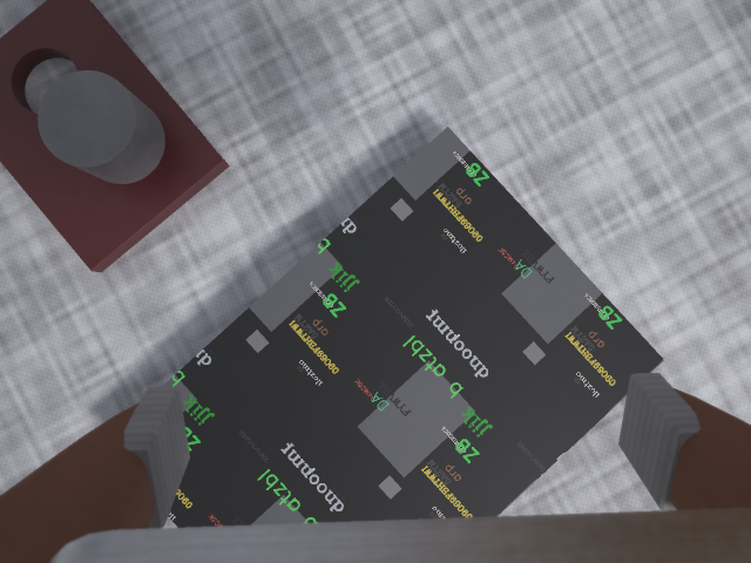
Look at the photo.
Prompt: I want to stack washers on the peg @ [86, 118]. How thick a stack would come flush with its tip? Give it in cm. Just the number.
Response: 3.0

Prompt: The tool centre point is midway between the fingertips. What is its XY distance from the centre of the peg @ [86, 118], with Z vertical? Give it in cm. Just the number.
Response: 13.7

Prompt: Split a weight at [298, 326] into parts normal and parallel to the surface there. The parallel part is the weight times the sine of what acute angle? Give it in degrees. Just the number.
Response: 0

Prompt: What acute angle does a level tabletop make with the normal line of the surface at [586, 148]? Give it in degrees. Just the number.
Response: 90

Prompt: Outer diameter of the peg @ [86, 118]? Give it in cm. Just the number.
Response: 3.4

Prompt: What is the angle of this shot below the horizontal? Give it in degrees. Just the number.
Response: 88

